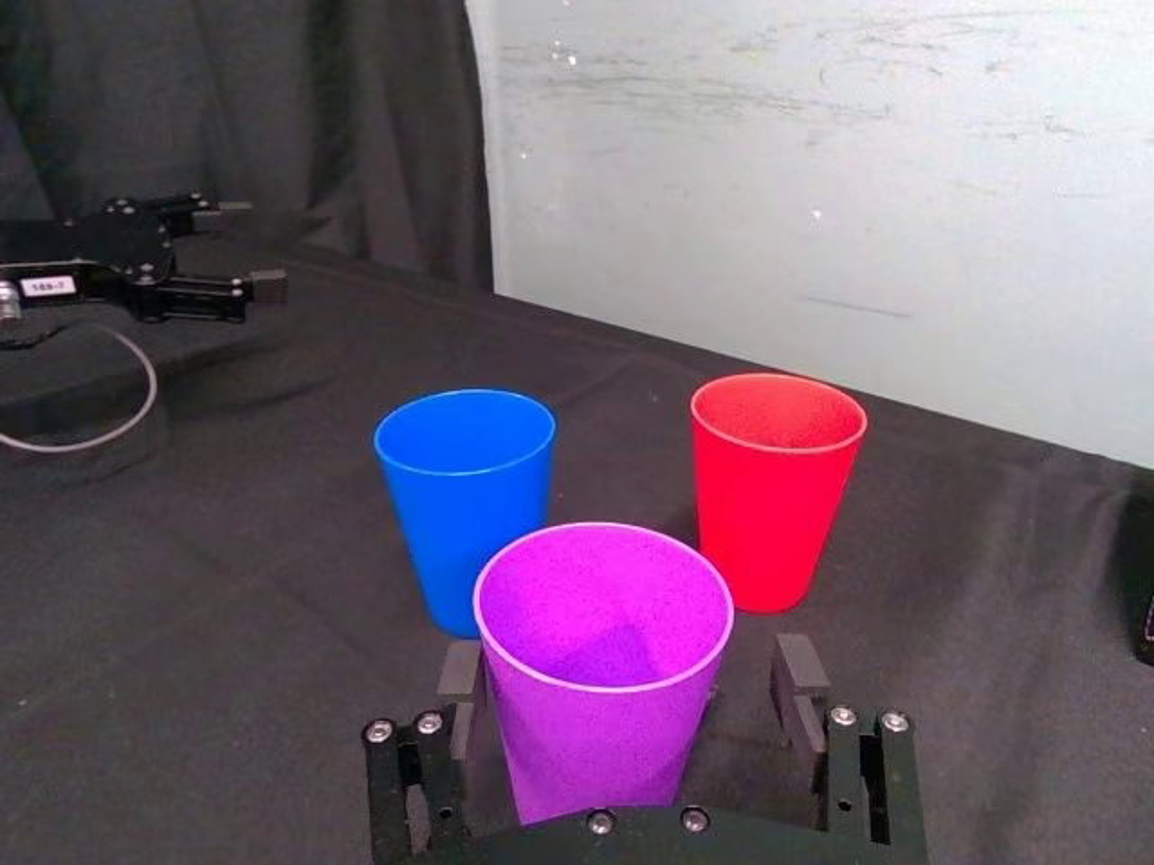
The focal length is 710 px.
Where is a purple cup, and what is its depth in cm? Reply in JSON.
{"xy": [603, 617], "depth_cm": 20.5}
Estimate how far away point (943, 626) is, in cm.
28.0
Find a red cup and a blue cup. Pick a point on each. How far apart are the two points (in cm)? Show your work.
Red cup: at (763, 536), depth ≈ 26.0 cm
Blue cup: at (466, 455), depth ≈ 28.9 cm
Difference in the image plane ≈ 11.7 cm
Depth difference = 28.9 - 26.0 = 2.9 cm
Total distance = √(difference in the image plane² + depth difference²) = √(11.7² + 2.9²) = 12.1 cm
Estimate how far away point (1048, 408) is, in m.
0.657
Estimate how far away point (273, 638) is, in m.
0.276
